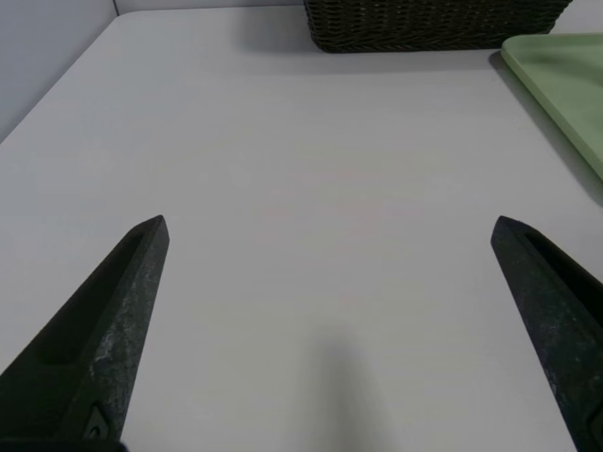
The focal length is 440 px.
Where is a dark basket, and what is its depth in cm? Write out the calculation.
Position in the image: (356, 25)
Edge pixels: (309, 26), (552, 26)
Apparent size = 552 - 309 = 243 px
Actual size ~ 23.1 cm
Distance from the camera = focal length * actual size / apparent size = 440 * 23.1 / 243 = 41.8 cm
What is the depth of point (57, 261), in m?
0.25
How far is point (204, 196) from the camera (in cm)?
28.6
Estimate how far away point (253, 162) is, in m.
0.31
